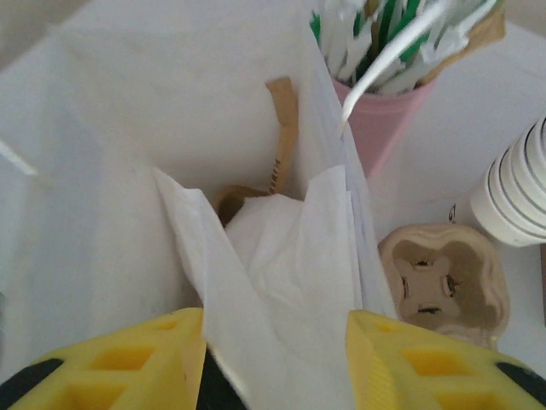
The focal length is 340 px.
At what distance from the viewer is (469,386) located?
0.058 m

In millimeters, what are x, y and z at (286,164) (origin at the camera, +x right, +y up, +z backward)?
(11, 30, -246)

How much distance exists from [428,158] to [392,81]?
19.8 cm

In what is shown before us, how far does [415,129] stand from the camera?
0.424 meters

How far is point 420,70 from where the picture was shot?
0.744 feet

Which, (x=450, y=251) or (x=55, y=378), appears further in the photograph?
(x=450, y=251)

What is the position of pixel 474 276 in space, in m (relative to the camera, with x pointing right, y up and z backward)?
(0.183, -0.064, -0.299)

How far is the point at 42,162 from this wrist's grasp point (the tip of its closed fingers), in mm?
117

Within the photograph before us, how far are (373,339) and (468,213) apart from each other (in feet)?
0.975

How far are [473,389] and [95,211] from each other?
6.58 inches

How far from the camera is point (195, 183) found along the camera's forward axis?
0.284 m

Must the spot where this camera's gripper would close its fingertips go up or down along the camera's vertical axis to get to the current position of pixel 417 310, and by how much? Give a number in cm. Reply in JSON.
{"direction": "down", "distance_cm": 6.8}

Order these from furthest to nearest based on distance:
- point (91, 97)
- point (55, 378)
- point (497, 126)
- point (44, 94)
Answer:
point (497, 126), point (91, 97), point (44, 94), point (55, 378)

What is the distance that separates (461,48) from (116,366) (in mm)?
234

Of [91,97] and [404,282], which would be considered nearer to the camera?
[91,97]

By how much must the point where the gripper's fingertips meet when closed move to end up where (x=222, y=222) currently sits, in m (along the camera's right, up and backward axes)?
(-0.049, 0.017, -0.231)

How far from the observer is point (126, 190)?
0.198 metres

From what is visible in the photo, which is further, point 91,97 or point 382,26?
point 382,26

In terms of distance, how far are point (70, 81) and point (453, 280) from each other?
344 mm

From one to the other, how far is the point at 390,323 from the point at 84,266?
0.137m

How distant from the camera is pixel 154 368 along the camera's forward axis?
0.203ft

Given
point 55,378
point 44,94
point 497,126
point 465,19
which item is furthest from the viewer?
point 497,126

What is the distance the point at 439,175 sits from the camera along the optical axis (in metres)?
0.402

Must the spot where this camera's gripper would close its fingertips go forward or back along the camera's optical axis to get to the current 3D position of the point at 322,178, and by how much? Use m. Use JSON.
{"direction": "forward", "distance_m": 0.050}

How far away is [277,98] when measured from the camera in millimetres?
194

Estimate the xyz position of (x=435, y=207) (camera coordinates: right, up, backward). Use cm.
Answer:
(19.2, -0.3, -38.9)

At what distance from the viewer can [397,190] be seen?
39.9cm
